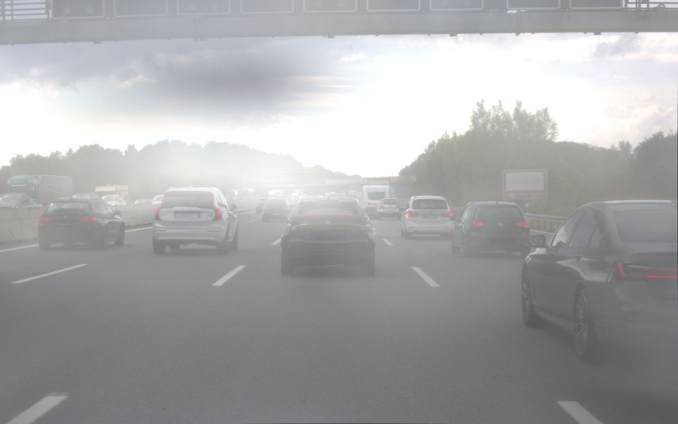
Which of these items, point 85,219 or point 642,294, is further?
point 85,219

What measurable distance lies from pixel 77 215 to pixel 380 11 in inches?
389

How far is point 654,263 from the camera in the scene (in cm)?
943

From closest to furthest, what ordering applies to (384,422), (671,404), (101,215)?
(384,422) < (671,404) < (101,215)

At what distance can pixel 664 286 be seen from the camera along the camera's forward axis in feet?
30.8

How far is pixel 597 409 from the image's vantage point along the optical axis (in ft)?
30.0

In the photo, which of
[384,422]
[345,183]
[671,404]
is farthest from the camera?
[345,183]

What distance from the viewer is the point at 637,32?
33.8 metres

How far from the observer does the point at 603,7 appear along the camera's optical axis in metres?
33.5

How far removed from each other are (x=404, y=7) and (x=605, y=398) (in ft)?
81.7

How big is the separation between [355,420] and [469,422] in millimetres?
804

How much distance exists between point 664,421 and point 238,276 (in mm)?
15488

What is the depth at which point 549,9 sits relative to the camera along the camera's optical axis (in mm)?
33341

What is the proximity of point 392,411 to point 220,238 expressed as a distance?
20.9 meters

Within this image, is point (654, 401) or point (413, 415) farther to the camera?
point (654, 401)

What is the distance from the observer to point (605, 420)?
8.80 metres

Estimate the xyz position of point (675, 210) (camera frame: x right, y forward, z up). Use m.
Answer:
(2.60, 9.30, -0.02)

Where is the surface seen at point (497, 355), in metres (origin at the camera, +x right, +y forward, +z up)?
(1.62, 12.14, -1.47)

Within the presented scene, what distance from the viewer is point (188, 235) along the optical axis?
2945 cm

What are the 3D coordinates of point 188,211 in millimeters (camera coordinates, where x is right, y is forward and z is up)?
(-3610, 29430, -78)

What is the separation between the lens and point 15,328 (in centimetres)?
1434

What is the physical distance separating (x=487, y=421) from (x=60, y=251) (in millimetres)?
24736

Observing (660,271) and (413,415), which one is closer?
(413,415)
